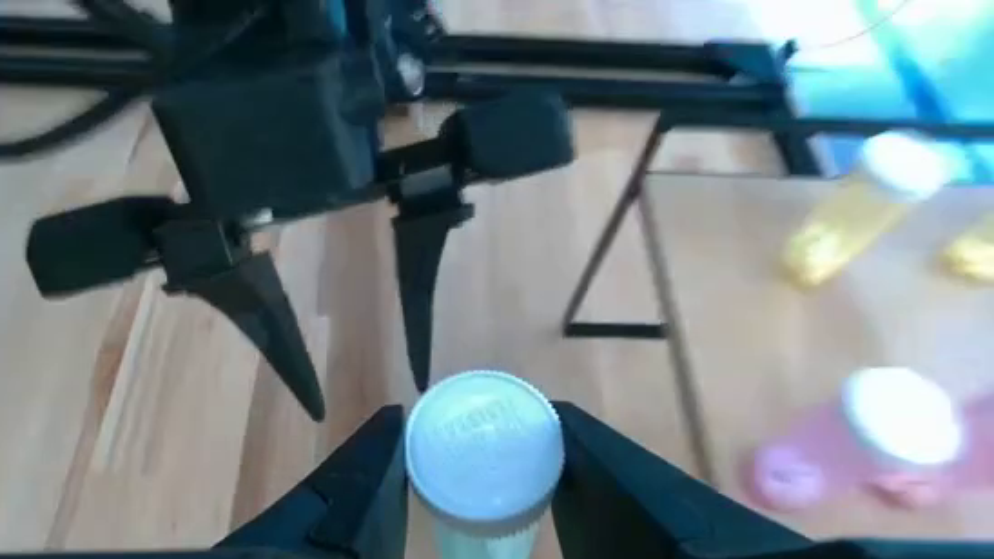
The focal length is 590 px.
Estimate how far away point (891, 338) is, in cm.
23.3
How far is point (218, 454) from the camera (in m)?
0.346
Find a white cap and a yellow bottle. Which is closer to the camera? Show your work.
White cap: pixel (483, 429), depth ≈ 9.8 cm
Yellow bottle: pixel (898, 175), depth ≈ 19.7 cm
Depths: 9.8 < 19.7
Closer to the camera: white cap
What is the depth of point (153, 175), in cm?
45.5
